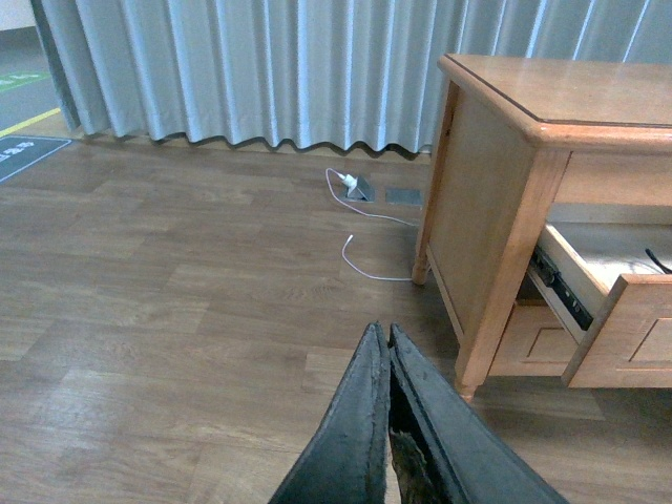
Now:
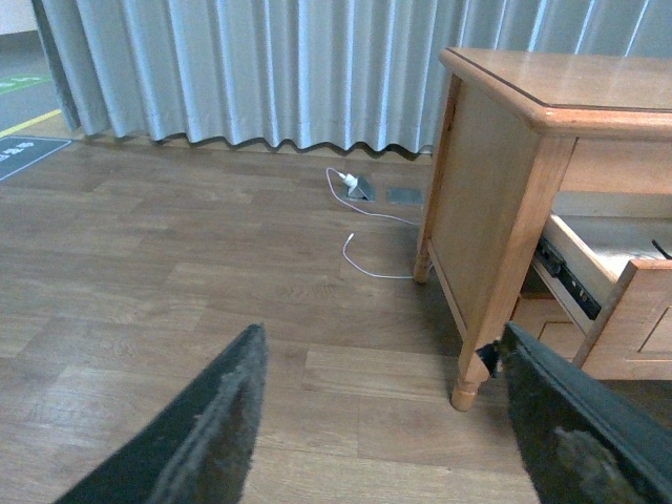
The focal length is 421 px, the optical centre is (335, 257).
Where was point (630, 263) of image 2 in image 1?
[621, 277]
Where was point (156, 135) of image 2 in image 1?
[156, 135]
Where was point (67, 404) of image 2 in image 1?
[71, 407]
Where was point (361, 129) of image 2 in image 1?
[361, 129]
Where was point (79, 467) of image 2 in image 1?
[83, 469]
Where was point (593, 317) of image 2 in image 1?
[585, 328]
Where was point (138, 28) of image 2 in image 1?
[137, 29]
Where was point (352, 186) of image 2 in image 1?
[351, 186]
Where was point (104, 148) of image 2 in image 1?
[104, 148]
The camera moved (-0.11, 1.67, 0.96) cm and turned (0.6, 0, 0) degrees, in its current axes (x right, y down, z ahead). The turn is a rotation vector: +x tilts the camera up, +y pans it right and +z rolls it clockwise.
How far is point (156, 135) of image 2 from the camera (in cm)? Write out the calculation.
In image 1: (156, 135)
Lens distortion: small
Without the rotation = (156, 135) rotated by (-0.6, 0, 0) degrees = (157, 140)
Shift in y = 140 - 135 = 5 px, too small to triangulate
Estimated depth ≈ 170.0 cm
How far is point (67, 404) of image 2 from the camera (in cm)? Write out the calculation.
In image 1: (71, 407)
Lens distortion: small
Without the rotation = (71, 407) rotated by (-0.6, 0, 0) degrees = (70, 412)
Shift in y = 412 - 404 = 8 px, too small to triangulate
Estimated depth ≈ 70.5 cm
